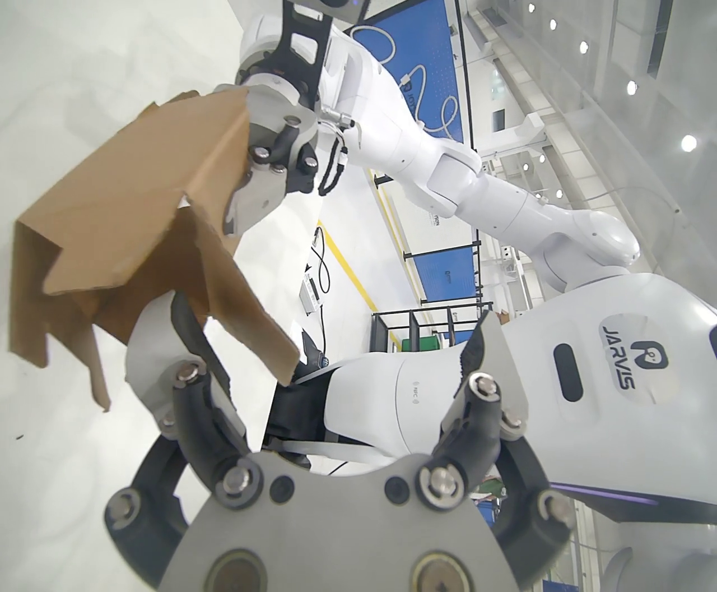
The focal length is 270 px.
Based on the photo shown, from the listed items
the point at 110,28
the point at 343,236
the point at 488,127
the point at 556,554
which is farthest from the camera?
the point at 488,127

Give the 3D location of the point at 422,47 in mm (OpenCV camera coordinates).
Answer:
(683, -2177, 2188)

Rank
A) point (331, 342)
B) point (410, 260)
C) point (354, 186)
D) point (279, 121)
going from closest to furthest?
1. point (279, 121)
2. point (331, 342)
3. point (354, 186)
4. point (410, 260)

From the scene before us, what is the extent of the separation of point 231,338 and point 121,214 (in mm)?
305

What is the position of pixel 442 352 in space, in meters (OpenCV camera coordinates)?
(0.187, 0.098, 0.501)

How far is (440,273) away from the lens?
4207 mm

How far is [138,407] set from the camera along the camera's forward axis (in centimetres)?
24.3

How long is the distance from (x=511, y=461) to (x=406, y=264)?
4.289 m

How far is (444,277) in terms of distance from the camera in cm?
423.3

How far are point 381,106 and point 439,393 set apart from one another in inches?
16.25

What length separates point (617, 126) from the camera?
3.319 metres

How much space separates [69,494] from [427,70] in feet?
10.526

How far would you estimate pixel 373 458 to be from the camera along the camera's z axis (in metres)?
0.521

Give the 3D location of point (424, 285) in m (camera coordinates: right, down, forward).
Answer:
(1.358, -0.244, 4.450)

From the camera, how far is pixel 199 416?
0.238ft

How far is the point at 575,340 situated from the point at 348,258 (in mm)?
2060

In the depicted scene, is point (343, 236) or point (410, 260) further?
point (410, 260)

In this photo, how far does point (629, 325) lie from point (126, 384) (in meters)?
0.519

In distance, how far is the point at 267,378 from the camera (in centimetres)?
42.2

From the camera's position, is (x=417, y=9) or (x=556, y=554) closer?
(x=556, y=554)

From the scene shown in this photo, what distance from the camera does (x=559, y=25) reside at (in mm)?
3669

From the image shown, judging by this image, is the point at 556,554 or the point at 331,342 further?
the point at 331,342

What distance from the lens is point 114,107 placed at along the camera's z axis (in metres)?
0.243
